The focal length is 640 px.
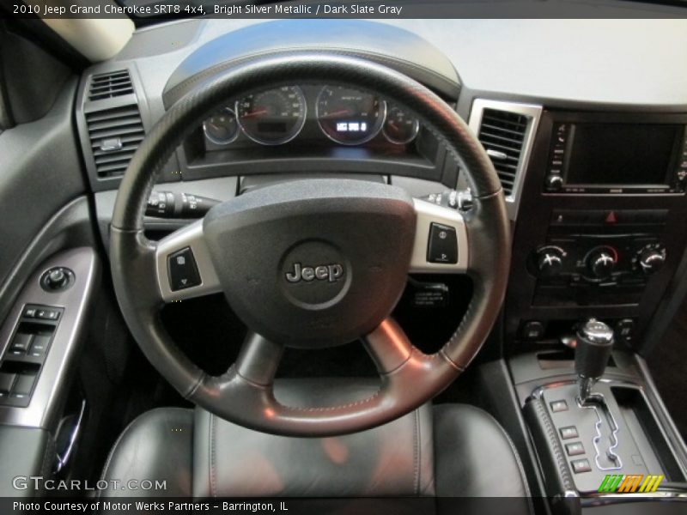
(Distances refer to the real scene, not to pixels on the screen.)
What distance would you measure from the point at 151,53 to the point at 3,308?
63cm

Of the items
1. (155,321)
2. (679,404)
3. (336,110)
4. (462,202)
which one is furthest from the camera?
(679,404)

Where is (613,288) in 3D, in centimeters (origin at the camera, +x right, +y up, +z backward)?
(62, -7, -147)

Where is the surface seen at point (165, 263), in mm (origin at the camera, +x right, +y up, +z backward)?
(-260, -8, -935)

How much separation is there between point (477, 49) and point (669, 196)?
507 millimetres

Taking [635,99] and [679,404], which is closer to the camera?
[635,99]

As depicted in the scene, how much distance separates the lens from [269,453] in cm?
117

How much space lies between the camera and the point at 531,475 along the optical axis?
1.33m

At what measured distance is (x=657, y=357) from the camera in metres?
1.91

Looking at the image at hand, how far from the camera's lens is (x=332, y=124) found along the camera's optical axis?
4.46 feet

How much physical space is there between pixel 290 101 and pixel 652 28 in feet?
2.76

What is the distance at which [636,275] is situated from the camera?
1.44m

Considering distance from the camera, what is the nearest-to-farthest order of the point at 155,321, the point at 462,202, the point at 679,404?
the point at 155,321 < the point at 462,202 < the point at 679,404

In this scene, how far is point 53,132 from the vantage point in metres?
1.29

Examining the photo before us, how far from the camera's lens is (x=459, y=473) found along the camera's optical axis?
3.77 feet

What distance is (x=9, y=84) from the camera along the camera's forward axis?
124cm

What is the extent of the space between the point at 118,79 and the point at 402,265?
0.80 m

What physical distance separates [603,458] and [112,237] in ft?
3.28

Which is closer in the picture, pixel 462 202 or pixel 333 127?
pixel 462 202

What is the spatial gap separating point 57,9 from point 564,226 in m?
1.11

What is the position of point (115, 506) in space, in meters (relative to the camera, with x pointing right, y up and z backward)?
(-0.37, -0.41, -1.04)

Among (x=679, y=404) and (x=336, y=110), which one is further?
(x=679, y=404)

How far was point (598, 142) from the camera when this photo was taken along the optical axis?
4.21ft
